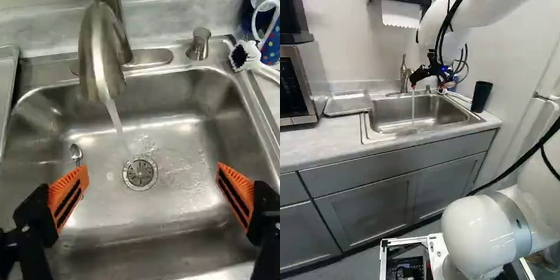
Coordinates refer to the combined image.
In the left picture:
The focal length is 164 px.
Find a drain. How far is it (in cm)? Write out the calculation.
Location: (139, 173)
Endpoints: (122, 173), (157, 173)
Size in pixels = 157 - 122 = 35 px
Actual size ~ 11.0 cm
Depth = focal length * actual size / size in pixels = 164 * 11.0 / 35 = 51.5 cm
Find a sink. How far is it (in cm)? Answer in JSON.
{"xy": [193, 151], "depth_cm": 53.9}
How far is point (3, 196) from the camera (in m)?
0.311
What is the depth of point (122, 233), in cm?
45.4
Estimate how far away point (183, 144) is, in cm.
54.8
